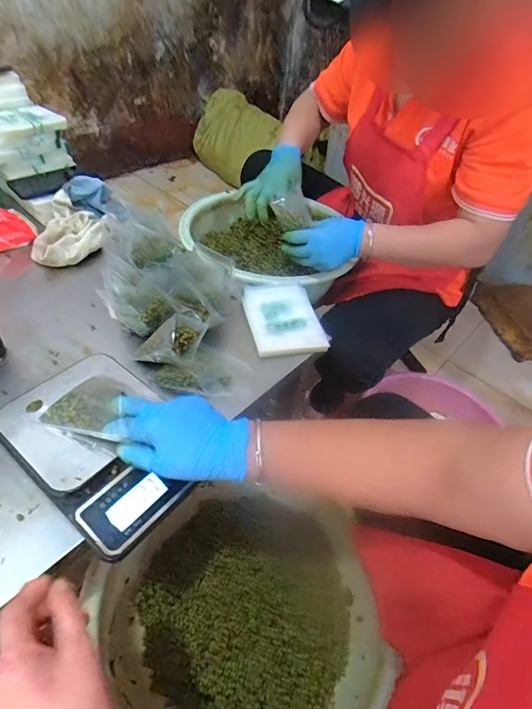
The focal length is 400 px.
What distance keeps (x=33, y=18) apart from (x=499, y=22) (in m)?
1.686

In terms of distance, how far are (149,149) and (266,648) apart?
2125 mm

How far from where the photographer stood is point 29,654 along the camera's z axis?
10.64 inches

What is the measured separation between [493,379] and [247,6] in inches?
81.28

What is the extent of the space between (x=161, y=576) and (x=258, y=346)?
1.181ft

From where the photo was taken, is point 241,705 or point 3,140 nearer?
point 241,705

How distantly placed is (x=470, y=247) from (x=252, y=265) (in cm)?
39.7

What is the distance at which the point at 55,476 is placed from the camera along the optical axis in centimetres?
39.3

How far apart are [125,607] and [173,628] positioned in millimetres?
75

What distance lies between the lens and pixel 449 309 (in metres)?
0.910

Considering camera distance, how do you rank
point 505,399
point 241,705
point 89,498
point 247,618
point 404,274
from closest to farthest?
1. point 89,498
2. point 241,705
3. point 247,618
4. point 404,274
5. point 505,399

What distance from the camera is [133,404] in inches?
15.74

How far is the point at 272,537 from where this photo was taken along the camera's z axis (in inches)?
24.62

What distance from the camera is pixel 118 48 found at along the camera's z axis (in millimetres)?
1659

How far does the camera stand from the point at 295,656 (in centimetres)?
52.0

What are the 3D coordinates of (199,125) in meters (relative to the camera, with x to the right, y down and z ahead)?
(-0.362, -1.248, 2.161)

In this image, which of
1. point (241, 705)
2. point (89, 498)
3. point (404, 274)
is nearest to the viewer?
point (89, 498)

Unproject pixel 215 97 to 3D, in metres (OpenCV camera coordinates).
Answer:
(-0.267, -1.352, 2.089)

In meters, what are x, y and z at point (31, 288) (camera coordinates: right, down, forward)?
(-0.407, -0.115, 0.690)

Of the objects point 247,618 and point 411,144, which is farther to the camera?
point 411,144

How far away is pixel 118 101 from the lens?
5.842 ft

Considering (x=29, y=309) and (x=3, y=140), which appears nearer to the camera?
(x=29, y=309)

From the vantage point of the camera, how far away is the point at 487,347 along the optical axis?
1.325 metres
